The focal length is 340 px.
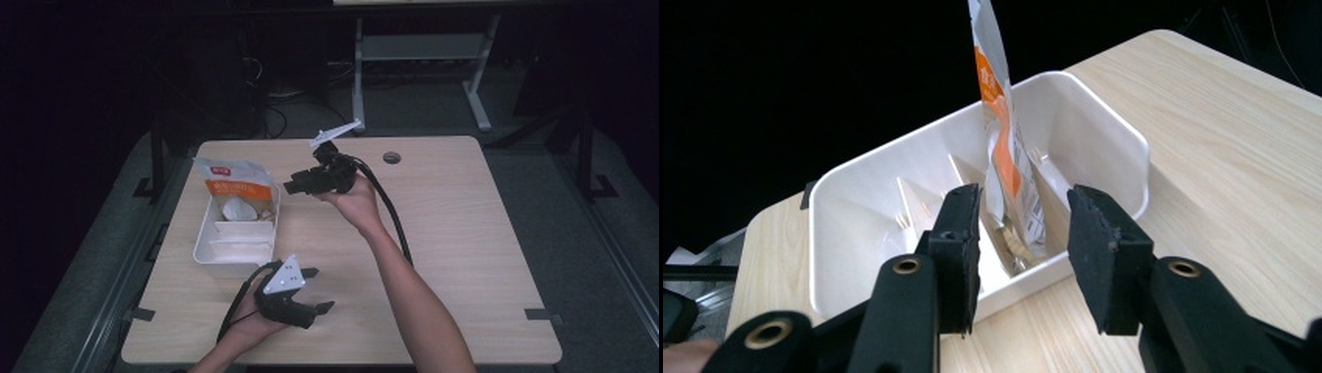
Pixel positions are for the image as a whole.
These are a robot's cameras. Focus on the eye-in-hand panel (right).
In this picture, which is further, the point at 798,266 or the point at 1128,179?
the point at 798,266

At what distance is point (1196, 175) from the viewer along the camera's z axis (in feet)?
0.96

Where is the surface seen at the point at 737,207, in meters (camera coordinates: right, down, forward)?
(-0.848, 0.071, 1.115)

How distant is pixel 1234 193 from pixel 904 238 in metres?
0.29

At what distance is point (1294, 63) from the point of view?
101.2 cm

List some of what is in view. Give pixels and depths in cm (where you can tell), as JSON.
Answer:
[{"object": "white divided plastic tray", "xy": [1122, 146], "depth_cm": 24.2}, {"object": "orange-and-white pouch", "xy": [1005, 146]}]

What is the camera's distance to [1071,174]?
12.95 inches

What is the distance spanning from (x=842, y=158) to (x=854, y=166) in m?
0.92

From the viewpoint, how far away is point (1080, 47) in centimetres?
114.9

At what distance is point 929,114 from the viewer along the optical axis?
3.651 ft

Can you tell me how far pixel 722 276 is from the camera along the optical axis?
1.16 m

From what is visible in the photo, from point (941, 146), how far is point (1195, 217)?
0.715 ft

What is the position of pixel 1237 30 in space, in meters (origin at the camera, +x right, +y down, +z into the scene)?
(0.774, -0.492, 1.057)

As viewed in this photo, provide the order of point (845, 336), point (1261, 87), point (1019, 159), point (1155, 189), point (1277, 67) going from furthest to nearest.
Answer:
point (1277, 67) > point (1261, 87) > point (1155, 189) > point (1019, 159) > point (845, 336)

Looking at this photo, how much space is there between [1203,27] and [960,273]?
1350mm

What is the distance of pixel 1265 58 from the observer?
1058 millimetres

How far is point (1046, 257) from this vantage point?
0.772 feet

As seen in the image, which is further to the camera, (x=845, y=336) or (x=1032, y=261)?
(x=1032, y=261)
